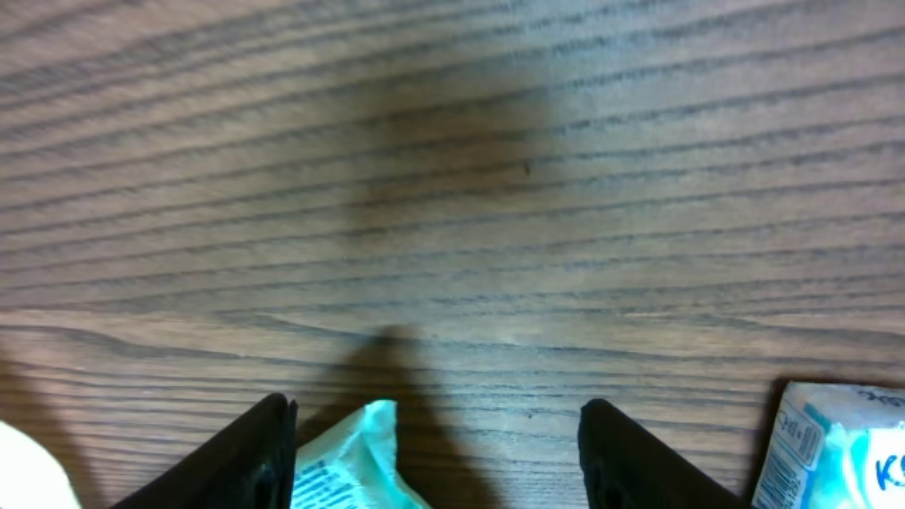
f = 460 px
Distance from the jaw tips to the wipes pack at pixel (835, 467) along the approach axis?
0.8 centimeters
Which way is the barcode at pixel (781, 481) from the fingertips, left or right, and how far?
right 9.2 centimeters
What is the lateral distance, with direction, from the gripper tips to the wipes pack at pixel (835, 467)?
right 9.5 centimeters
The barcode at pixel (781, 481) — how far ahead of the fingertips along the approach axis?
1.7 centimeters
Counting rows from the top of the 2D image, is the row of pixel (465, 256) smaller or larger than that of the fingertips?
smaller
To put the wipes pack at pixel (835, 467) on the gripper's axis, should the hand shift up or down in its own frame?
down
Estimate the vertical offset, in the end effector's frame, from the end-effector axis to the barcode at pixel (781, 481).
down 3.9 centimeters
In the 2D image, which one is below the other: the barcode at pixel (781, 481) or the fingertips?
the barcode at pixel (781, 481)
